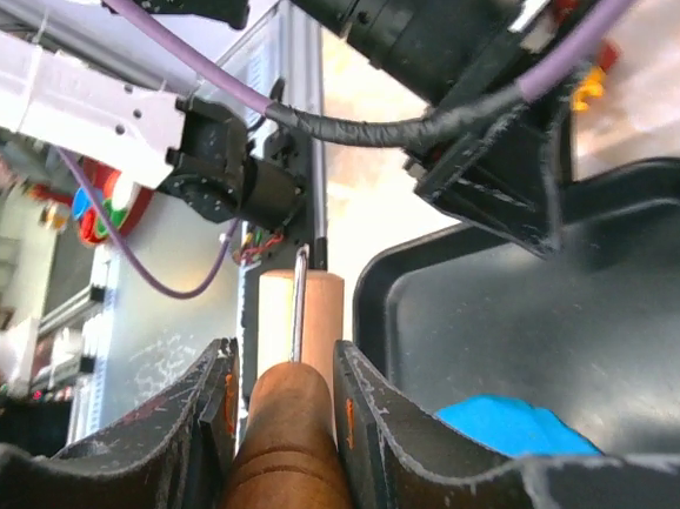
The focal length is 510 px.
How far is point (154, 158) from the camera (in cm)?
39.4
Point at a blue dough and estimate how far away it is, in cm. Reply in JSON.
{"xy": [513, 427], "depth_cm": 30.4}
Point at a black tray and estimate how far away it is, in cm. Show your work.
Position in the image: (620, 330)
Edge pixels: (576, 186), (576, 428)
Span in the image = 428 - 186 = 242 px
Physical span ≈ 13.7 cm
Distance = focal length * physical span / span in the image = 510 * 13.7 / 242 = 28.9 cm
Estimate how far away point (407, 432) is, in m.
0.084
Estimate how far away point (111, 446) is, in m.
0.075
